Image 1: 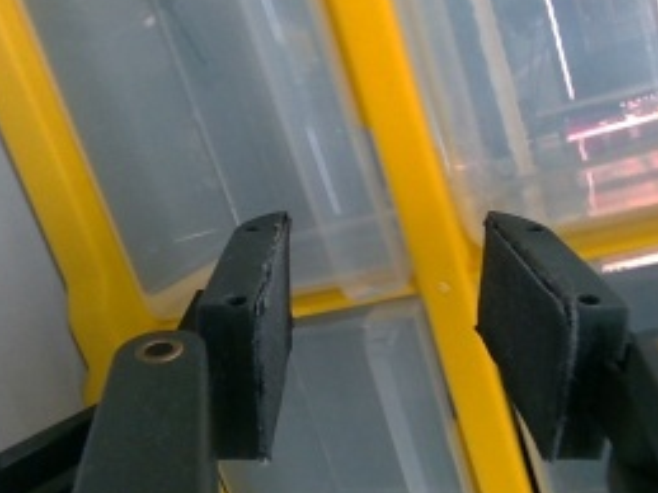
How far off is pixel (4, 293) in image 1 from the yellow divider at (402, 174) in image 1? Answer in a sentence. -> The real-world distance between the yellow divider at (402, 174) in image 1 and pixel (4, 293) in image 1 is approximately 0.112 meters.
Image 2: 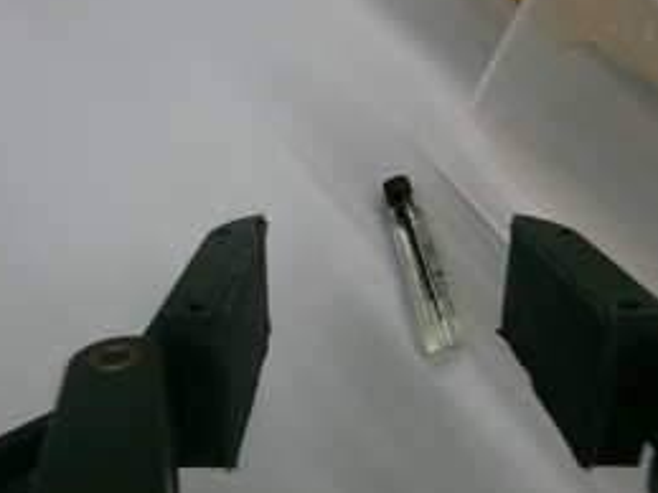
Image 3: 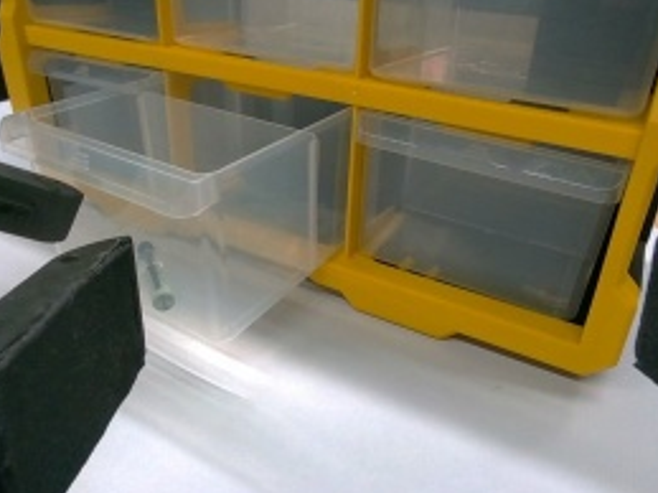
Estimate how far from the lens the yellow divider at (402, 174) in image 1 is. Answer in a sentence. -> From where the picture was taken, the yellow divider at (402, 174) in image 1 is about 0.122 meters away.
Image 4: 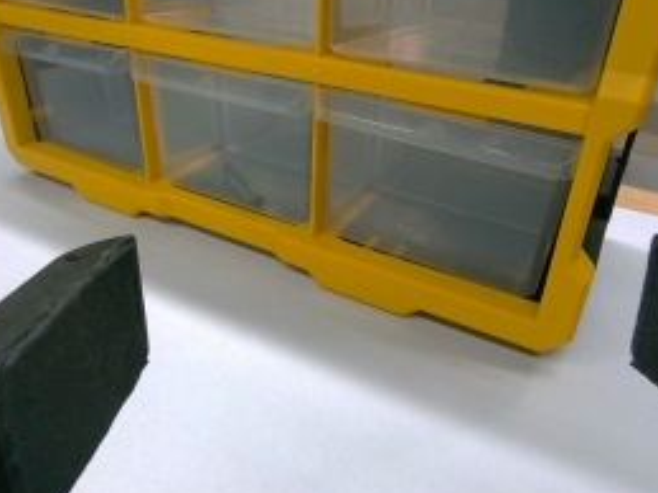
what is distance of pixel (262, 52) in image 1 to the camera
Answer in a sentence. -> The estimated depth of pixel (262, 52) in image 1 from the camera is 0.118 meters.
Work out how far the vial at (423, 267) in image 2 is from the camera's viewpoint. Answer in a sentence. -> The z-distance from the camera to the vial at (423, 267) in image 2 is 0.155 meters.
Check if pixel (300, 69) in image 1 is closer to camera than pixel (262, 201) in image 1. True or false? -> true
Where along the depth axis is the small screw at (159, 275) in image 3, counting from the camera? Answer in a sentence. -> In camera coordinates, the small screw at (159, 275) in image 3 has a depth of 0.233 meters.
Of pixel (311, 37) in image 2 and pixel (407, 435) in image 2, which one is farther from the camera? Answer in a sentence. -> Seen from the camera, of pixel (407, 435) in image 2 and pixel (311, 37) in image 2 the further one is pixel (311, 37) in image 2.
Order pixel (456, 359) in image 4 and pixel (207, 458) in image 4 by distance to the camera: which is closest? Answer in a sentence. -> Between pixel (456, 359) in image 4 and pixel (207, 458) in image 4, the one more in the foreground is pixel (207, 458) in image 4.
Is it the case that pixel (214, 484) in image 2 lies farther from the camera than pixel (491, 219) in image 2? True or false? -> false
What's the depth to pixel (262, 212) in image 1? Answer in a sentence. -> The estimated depth of pixel (262, 212) in image 1 from the camera is 0.147 meters.
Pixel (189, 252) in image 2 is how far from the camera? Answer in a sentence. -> The z-distance from the camera to pixel (189, 252) in image 2 is 0.151 meters.
